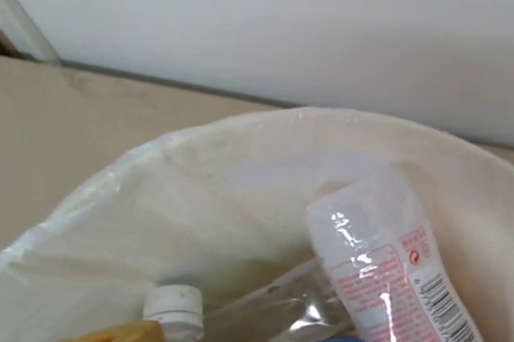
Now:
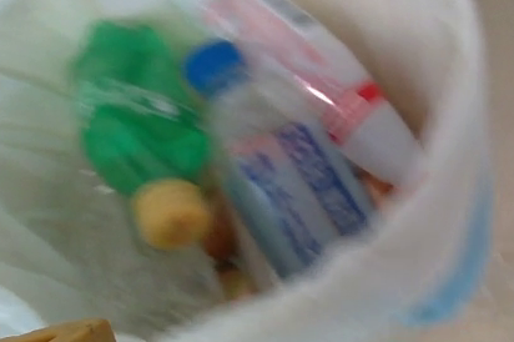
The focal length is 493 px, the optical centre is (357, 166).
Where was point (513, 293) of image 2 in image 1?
out of view
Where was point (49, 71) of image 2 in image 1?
[128, 263]
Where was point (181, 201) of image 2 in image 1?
out of view
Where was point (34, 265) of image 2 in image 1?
out of view
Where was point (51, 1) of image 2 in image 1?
[162, 190]
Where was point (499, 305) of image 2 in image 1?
out of view
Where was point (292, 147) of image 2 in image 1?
out of view
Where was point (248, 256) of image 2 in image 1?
out of view
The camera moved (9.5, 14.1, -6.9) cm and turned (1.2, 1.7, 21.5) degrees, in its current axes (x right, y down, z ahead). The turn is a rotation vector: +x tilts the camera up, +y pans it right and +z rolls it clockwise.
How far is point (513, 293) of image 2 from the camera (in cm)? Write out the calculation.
Match in image 1: out of view, so can't triangulate
Estimated depth ≈ 43.0 cm
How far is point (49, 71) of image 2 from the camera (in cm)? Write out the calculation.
Match in image 1: (128, 263)
Lens distortion: small
Without the rotation = (128, 263) rotated by (-1.2, -1.7, -21.5) degrees = (164, 356)
Shift in y = 356 - 71 = 285 px
Pixels from centre = 356 - 166 = 190 px
Depth = (focal length × move down - pixels from centre × move ahead) / shift = (493 × 14.1 - 190 × (-6.9)) / 285 = (6951.3 - (-1311)) / 285 = 8262.3 / 285 = 29.0 cm
